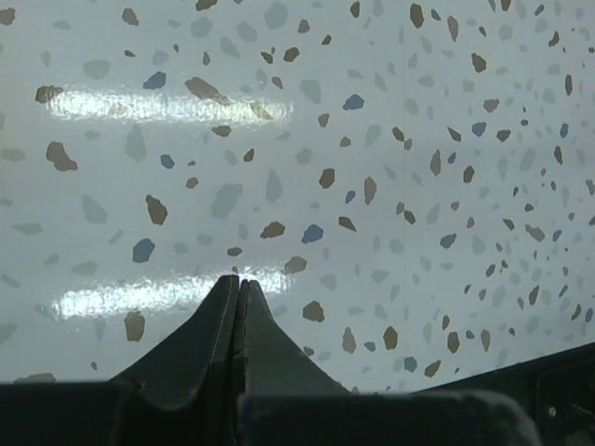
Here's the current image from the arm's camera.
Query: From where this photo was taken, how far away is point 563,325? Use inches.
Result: Estimated at 19.9 in.
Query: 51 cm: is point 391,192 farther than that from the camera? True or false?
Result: False
